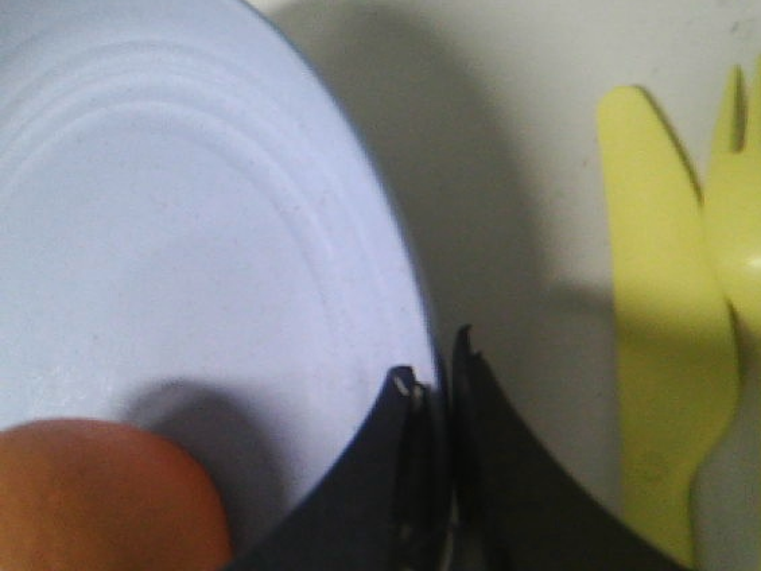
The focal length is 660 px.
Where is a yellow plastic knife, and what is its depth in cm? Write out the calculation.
Pixel: (667, 330)
Endpoints: (616, 329), (731, 321)
Size in the image = √((731 − 616)² + (329 − 321)²) = 115 px
Real size ≈ 2.1 cm
Distance from the camera = focal length × real size ÷ size in the image = 660 × 2.1 ÷ 115 = 12.1 cm
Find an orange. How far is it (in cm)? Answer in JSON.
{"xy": [94, 497], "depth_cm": 13.4}
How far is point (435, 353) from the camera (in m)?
0.106
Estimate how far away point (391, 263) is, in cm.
12.4
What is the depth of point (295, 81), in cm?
13.9
